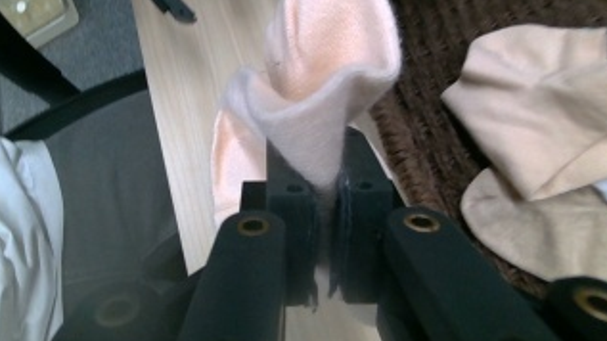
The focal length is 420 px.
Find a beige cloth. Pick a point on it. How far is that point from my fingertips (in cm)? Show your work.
Where the fingertips would meet: pixel (308, 158), depth ≈ 11.2 cm
Beige cloth: pixel (563, 125), depth ≈ 23.2 cm
Ahead = object depth - fingertip depth = 23.2 - 11.2 = 12.0 cm
Right of the fingertips ≈ 15.3 cm
Down from the fingertips ≈ -1.1 cm
Total distance = √(ahead² + right² + down²) = √(12.0² + 15.3² + (-1.1)²) = 19.5 cm
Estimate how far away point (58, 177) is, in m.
0.436
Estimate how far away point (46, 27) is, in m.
1.338
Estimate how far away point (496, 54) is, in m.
0.262
